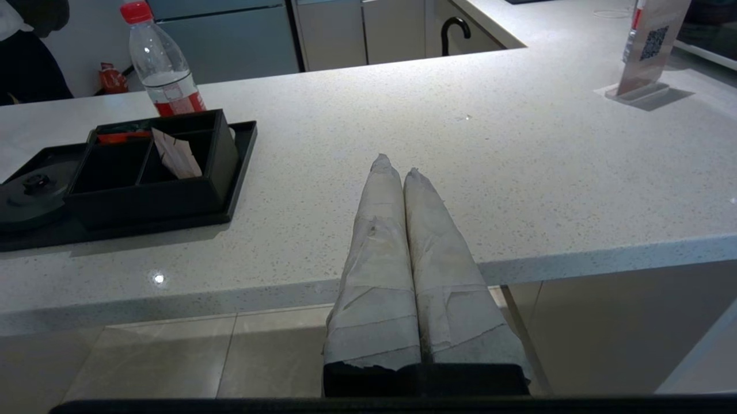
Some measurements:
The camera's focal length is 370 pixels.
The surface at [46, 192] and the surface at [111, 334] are 109.7 centimeters apart.
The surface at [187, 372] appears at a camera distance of 118.8 centimeters.
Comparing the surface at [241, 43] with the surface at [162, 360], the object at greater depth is the surface at [241, 43].
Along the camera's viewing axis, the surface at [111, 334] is 132.3 centimeters out.
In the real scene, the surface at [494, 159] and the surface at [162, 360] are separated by 127.8 centimeters, point to point.
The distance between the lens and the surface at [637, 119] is 49.9 centimeters.
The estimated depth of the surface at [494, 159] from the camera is 46.1 centimeters.
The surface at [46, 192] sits 47.9 centimeters from the camera.
